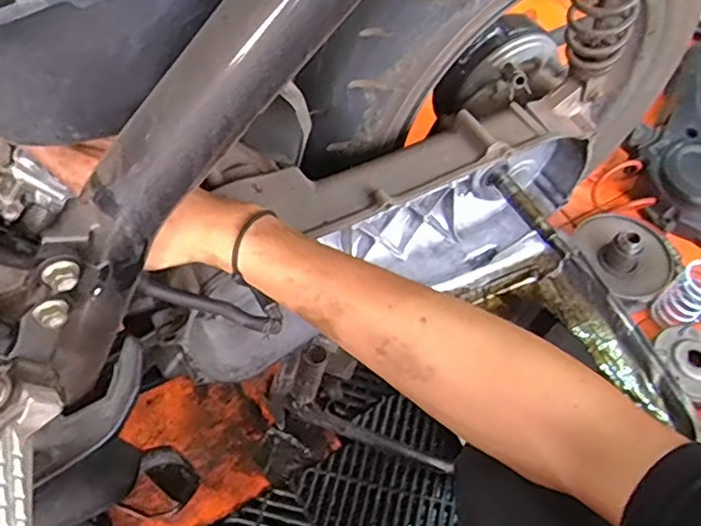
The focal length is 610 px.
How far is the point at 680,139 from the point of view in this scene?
0.980m

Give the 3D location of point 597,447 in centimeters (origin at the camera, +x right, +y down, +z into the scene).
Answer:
(13.3, 9.9, 32.2)

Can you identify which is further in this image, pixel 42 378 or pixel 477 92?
pixel 477 92

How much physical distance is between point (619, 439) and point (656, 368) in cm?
55.8

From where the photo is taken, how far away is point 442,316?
363mm

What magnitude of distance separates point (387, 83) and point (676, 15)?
386 millimetres

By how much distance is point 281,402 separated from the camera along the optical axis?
31.27 inches

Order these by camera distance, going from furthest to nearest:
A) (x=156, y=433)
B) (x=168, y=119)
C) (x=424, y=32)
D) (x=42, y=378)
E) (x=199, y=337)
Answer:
(x=156, y=433), (x=199, y=337), (x=424, y=32), (x=42, y=378), (x=168, y=119)

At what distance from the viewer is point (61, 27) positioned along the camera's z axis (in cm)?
28.9

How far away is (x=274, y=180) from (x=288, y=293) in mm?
160

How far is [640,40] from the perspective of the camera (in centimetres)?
70.2

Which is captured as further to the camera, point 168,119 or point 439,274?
point 439,274

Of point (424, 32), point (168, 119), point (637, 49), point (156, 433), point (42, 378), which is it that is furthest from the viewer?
point (156, 433)

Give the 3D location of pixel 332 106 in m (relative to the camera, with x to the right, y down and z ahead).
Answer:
(-0.016, -0.142, 0.562)

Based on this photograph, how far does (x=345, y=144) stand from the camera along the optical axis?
0.581 m

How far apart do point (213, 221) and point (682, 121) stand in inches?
35.97

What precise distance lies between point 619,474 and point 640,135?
0.801 metres

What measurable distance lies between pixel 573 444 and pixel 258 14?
10.60 inches

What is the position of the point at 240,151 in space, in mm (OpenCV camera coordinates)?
(-99, -101, 567)

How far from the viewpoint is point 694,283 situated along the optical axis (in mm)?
832

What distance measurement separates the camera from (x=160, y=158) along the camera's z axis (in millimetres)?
307

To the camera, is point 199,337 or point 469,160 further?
point 199,337

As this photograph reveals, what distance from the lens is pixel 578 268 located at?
2.877 feet
